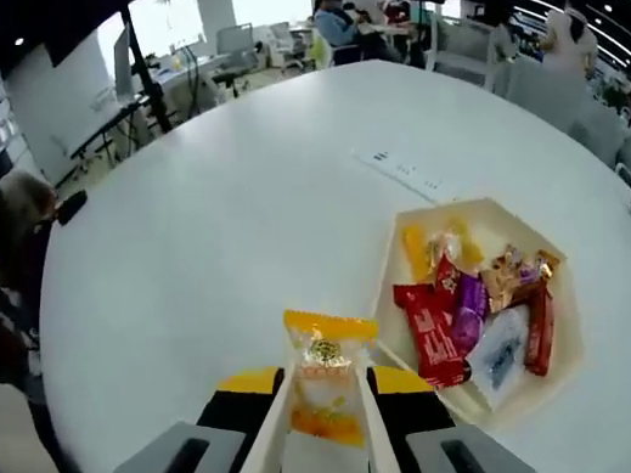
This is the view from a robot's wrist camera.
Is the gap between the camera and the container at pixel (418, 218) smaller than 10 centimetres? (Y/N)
N

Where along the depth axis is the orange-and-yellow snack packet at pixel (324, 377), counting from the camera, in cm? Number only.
10.7

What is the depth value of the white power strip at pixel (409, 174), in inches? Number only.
12.2

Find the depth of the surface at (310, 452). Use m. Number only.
0.133

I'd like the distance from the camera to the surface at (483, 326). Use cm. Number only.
15.6

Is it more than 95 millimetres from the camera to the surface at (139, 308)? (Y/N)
Y

